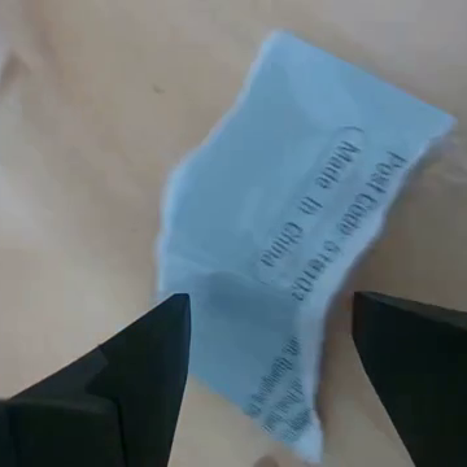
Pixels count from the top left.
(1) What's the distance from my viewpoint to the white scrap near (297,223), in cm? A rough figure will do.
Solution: About 11 centimeters from the camera.
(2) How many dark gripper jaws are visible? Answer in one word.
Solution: Two
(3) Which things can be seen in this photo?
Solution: A torn printed paper scrap, gripper jaws, a tan surface
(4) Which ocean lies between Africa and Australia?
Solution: The Indian Ocean lies between Africa and Australia.
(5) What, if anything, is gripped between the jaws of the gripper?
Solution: Nothing, the jaws are open
